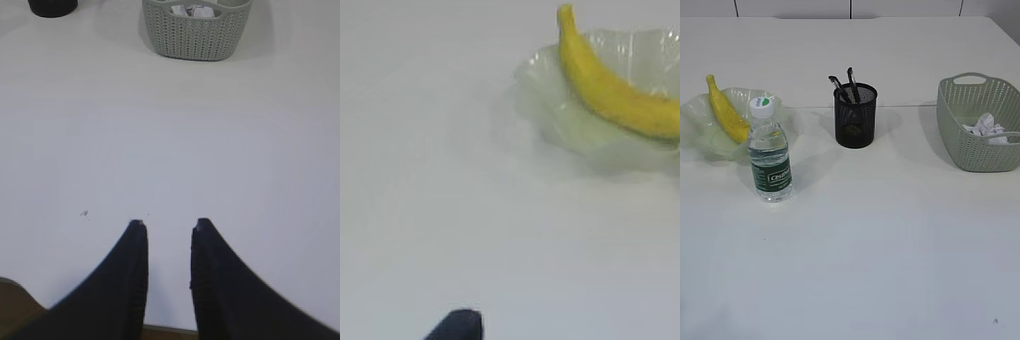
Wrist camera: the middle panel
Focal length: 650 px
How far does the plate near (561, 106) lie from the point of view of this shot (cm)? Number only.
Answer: 65.2
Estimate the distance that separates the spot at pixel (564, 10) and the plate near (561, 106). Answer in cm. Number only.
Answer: 9.3
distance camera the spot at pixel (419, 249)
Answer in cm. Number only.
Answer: 52.6
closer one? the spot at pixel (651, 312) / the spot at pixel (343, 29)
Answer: spot at pixel (651, 312)
